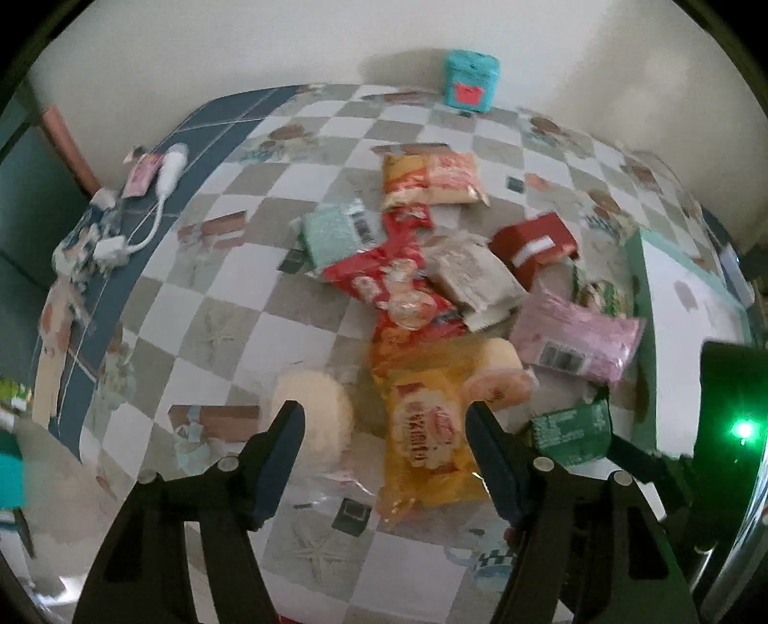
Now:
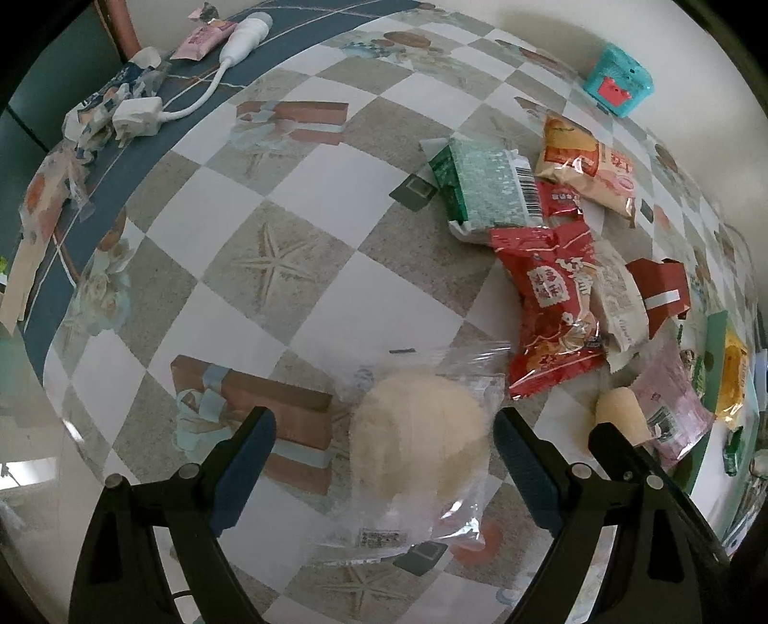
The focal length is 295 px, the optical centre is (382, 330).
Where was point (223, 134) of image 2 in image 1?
[172, 256]
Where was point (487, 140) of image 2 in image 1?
[344, 198]
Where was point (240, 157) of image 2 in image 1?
[186, 270]
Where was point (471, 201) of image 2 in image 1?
[317, 254]
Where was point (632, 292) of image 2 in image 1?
[485, 261]
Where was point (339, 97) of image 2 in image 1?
[240, 207]
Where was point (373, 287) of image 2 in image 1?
[275, 331]
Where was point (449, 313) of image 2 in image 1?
[325, 333]
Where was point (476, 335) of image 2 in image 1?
[347, 341]
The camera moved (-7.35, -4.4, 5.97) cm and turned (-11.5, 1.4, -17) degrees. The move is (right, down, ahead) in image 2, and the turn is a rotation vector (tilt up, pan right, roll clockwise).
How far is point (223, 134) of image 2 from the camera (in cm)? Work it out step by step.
In image 1: (172, 256)
Lens distortion: too large to triangulate
Depth by eye ≈ 16.0 cm
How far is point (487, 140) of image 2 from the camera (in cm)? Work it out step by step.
In image 1: (344, 198)
Lens distortion: too large to triangulate
Depth by eye ≈ 17.5 cm
